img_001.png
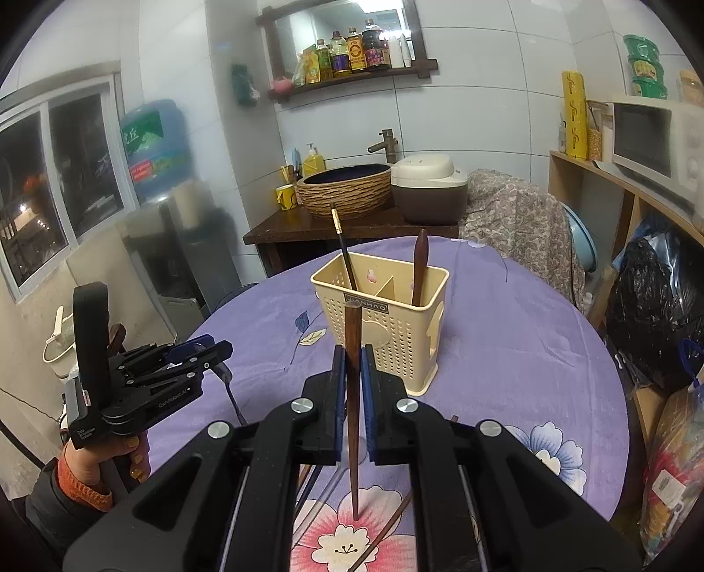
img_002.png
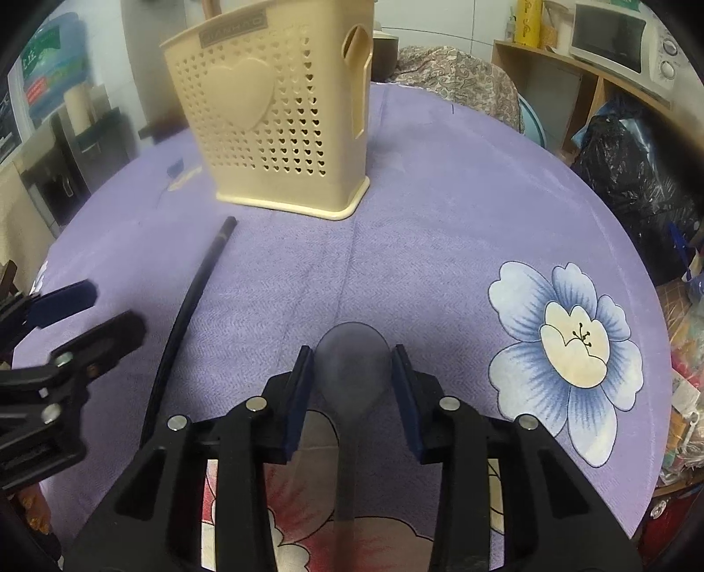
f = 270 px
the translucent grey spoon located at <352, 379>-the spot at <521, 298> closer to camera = The translucent grey spoon located at <352, 379>.
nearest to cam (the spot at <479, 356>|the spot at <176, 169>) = The spot at <479, 356>.
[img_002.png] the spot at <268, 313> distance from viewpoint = 14.5 cm.
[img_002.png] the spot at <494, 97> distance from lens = 52.2 cm.
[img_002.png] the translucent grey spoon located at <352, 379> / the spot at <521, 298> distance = 11.2 cm.
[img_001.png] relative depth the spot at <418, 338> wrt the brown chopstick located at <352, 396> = 13.5 cm.
